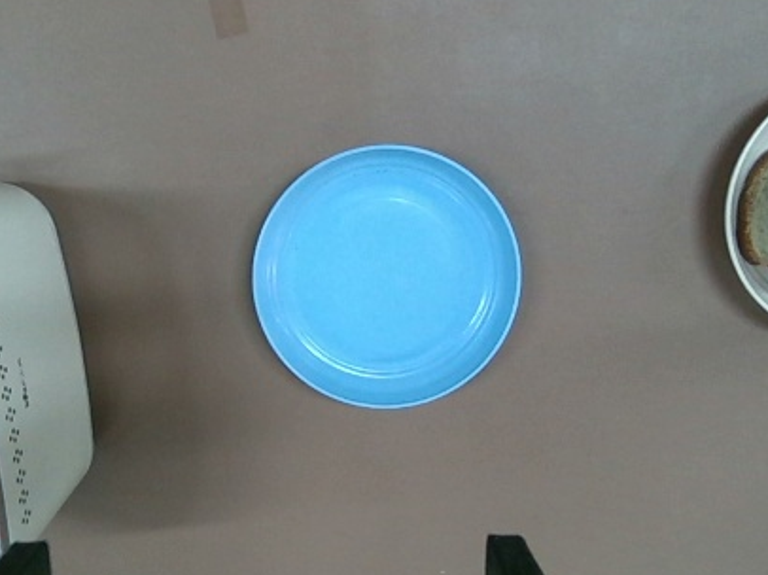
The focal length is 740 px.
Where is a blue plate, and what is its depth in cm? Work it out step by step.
Position in the image: (386, 252)
Edges: (254, 277), (521, 277)
Size in the image = 521 - 254 = 267 px
Physical size ~ 19.9 cm
Distance from the camera = focal length * physical size / size in the image = 740 * 19.9 / 267 = 55.2 cm
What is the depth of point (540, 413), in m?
0.586
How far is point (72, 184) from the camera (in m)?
0.557
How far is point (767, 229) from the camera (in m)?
0.546
